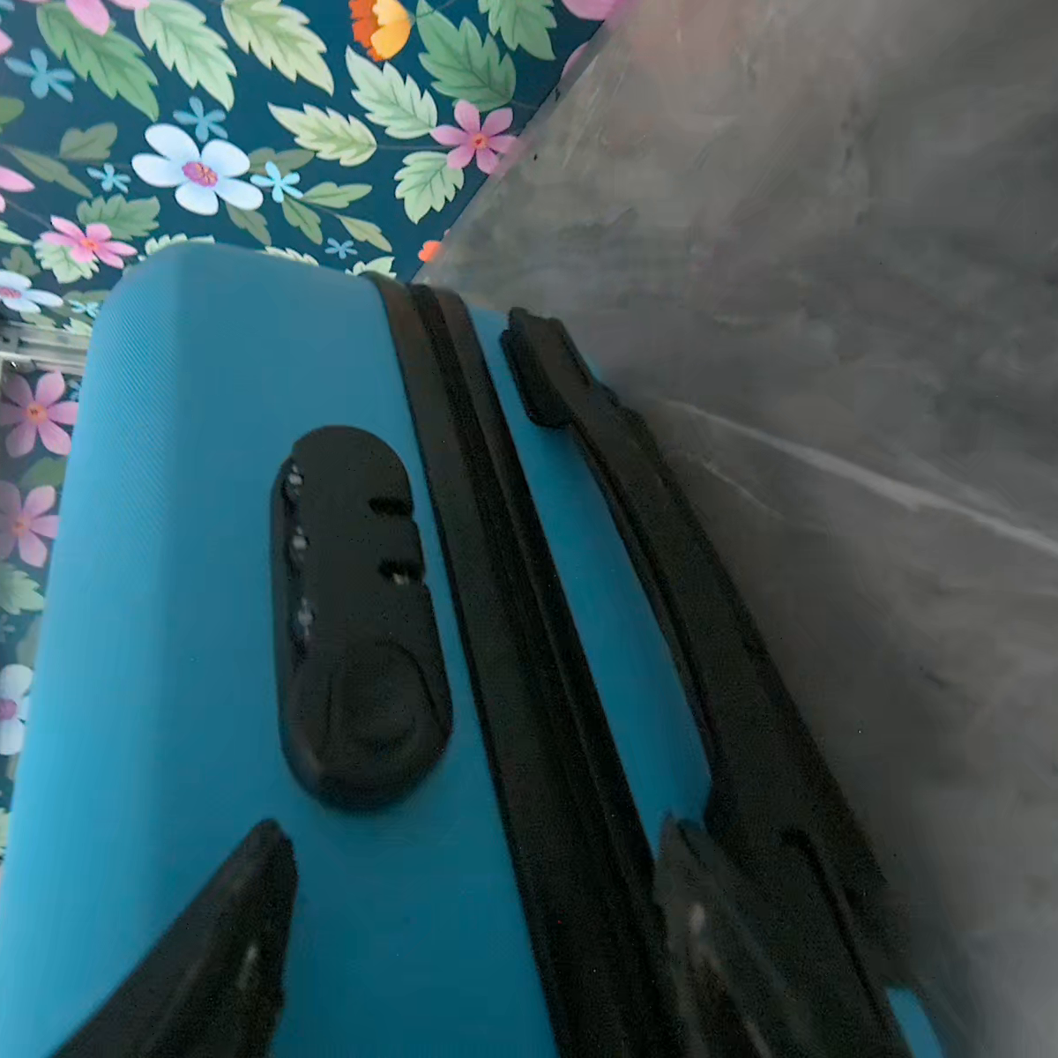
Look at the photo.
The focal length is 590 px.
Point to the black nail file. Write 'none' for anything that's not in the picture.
none

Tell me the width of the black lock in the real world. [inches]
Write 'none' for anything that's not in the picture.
~1.2 inches.

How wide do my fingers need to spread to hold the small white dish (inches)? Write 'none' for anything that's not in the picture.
none

